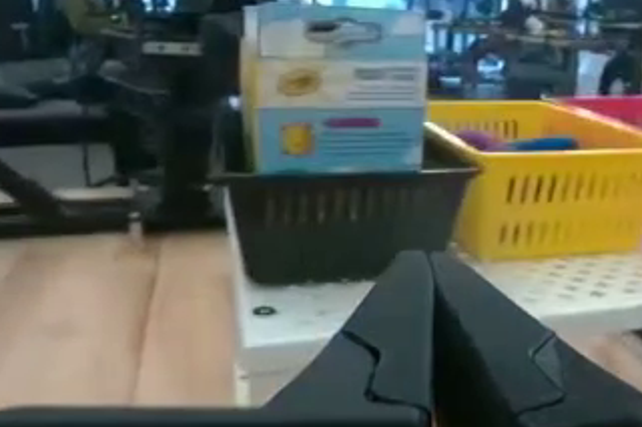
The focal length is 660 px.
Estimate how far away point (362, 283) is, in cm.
28.6
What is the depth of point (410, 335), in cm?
7.5
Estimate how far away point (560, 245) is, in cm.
31.9
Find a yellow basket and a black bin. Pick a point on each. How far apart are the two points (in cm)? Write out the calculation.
Yellow basket: pixel (554, 203), depth ≈ 30.7 cm
Black bin: pixel (324, 225), depth ≈ 26.8 cm
Offset across the image ≈ 10.6 cm
Depth offset = 30.7 − 26.8 = 3.9 cm
Total distance = √(offset across the image² + depth offset²) = √(10.6² + 3.9²) = 11.3 cm
